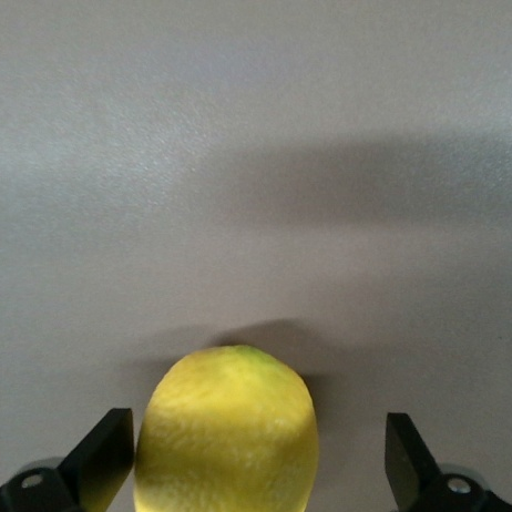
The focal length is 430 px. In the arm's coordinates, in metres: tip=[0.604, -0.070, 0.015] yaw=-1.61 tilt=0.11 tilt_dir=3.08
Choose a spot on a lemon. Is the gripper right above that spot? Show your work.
Lemon: at (225, 441)
Going straight down, the gripper lands at: (260, 433)
Gap right in the picture ≈ -0.007 m
Gap up in the picture ≈ 0.021 m
Picture right, in the arm's axes = (cos(yaw), sin(yaw)) = (cos(-1.61), sin(-1.61)) = (-0.039, -0.999)
Picture up, in the arm's axes = (-sin(yaw), cos(yaw)) = (0.999, -0.039)
Move = gap right · picture right + gap up · picture up = -0.007 · (-0.039, -0.999) + 0.021 · (0.999, -0.039) = (0.021, 0.006) m
New position = tip + move = (0.604, -0.070) + (0.021, 0.006) = (0.625, -0.064) m
Distance to move = √(0.021² + 0.006²) = 0.022 m
Lined up (within 0.02 m)? 0.022 ≥ 0.02, so no
